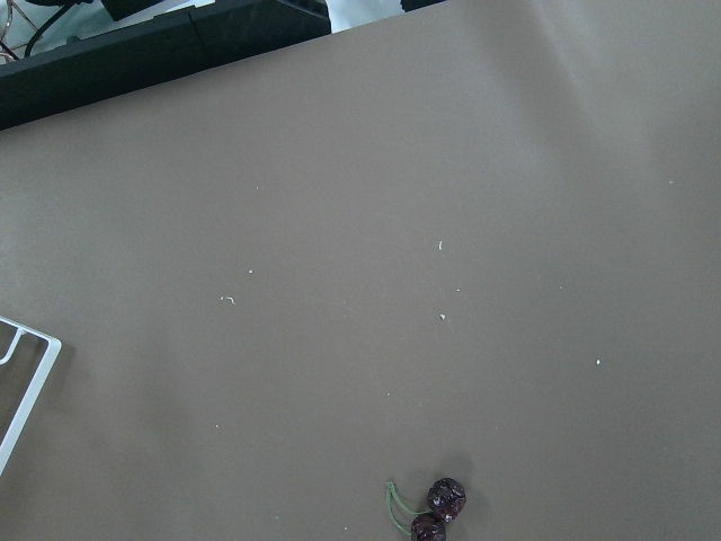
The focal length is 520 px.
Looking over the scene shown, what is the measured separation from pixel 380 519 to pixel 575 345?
0.186 m

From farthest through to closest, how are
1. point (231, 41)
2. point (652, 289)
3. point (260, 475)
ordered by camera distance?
point (231, 41), point (652, 289), point (260, 475)

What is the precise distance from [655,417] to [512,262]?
0.149m

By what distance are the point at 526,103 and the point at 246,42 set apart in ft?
0.767

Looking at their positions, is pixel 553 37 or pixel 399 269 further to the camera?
pixel 553 37

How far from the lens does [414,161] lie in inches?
16.39

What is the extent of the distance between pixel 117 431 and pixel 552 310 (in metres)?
0.328

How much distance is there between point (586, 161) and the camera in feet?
1.363

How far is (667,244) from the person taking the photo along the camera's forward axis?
0.401 meters

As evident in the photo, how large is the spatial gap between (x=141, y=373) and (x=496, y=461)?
262 millimetres

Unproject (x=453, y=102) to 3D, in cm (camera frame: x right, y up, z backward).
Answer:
(7.5, 14.0, -42.7)

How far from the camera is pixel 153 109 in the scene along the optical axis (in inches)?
16.86

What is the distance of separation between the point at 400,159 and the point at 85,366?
0.285 metres

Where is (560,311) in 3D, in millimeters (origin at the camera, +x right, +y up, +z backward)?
(148, -28, -390)

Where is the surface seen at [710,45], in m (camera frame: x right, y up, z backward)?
(0.293, 0.192, -0.437)

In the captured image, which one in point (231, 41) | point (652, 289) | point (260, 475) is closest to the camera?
point (260, 475)

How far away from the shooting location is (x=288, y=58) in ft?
1.432

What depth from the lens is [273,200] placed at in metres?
0.410

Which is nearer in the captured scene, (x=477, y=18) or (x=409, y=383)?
(x=409, y=383)

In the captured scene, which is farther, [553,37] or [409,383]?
[553,37]

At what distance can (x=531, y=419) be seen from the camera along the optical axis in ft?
1.226

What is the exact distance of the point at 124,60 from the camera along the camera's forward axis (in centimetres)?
40.3

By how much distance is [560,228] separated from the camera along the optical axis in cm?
40.4
